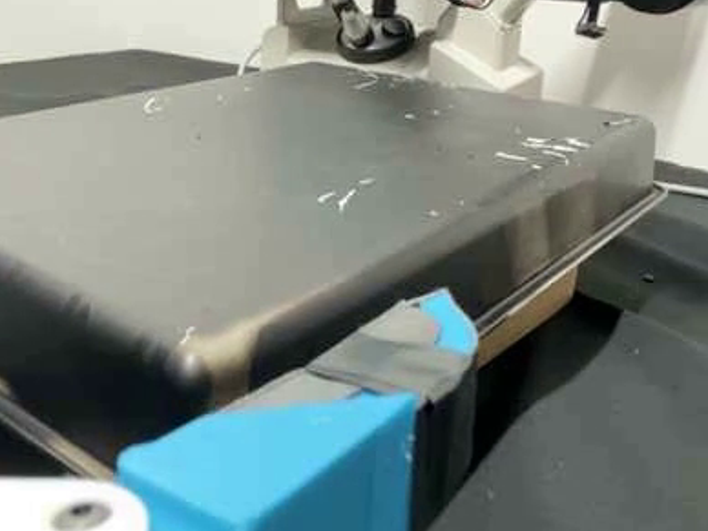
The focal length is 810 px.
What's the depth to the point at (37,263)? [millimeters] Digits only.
258
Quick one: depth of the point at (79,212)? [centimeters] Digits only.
29.7
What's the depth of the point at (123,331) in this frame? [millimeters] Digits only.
225
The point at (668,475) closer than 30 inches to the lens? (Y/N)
Y.
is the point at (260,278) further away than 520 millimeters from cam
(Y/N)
N.
